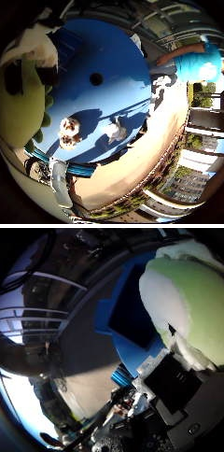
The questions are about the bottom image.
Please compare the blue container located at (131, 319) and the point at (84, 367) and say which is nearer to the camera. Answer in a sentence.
In this photo, of the blue container located at (131, 319) and the point at (84, 367), the one closer to the camera is the blue container located at (131, 319).

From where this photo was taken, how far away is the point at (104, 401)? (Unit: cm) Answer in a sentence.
The distance between the lens and the point at (104, 401) is 180.3 cm.

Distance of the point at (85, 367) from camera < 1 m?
Nope

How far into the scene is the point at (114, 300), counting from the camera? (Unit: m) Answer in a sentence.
The distance between the lens and the point at (114, 300) is 0.437 m.

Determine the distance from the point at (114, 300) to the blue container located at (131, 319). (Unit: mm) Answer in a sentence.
distance from the point at (114, 300) to the blue container located at (131, 319) is roughly 187 mm

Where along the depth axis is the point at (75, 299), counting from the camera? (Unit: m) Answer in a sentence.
Seen from the camera, the point at (75, 299) lies at a depth of 1.705 m.

